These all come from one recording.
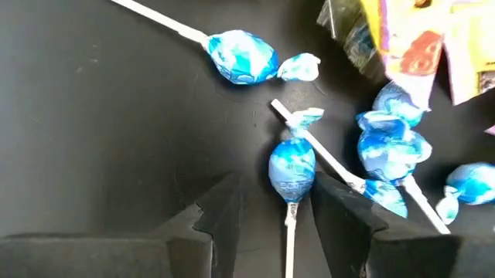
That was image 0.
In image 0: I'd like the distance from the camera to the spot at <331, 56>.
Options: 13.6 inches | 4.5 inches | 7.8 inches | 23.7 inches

4.5 inches

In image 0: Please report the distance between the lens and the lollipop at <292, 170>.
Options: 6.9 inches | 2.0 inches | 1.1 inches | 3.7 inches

3.7 inches

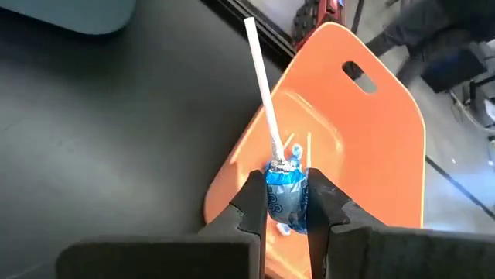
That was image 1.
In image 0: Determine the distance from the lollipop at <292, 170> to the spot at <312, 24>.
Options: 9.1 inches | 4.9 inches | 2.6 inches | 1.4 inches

2.6 inches

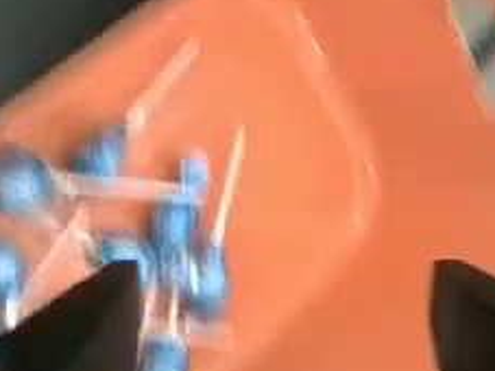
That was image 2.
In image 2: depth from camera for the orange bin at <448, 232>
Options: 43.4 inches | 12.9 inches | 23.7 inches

12.9 inches

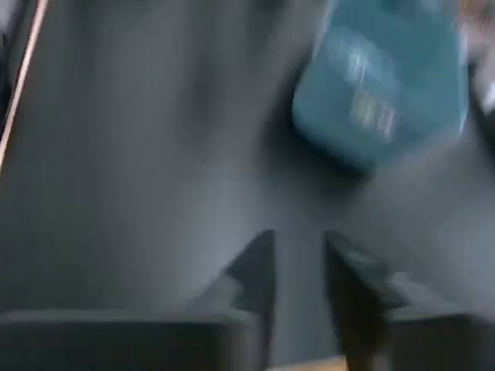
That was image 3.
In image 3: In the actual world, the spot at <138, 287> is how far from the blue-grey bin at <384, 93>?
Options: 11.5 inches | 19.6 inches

11.5 inches

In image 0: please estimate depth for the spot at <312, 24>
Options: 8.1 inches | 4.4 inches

4.4 inches

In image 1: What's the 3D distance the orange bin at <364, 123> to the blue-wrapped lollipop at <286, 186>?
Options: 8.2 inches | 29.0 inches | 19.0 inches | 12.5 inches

12.5 inches

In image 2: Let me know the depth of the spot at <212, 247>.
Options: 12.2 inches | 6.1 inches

12.2 inches

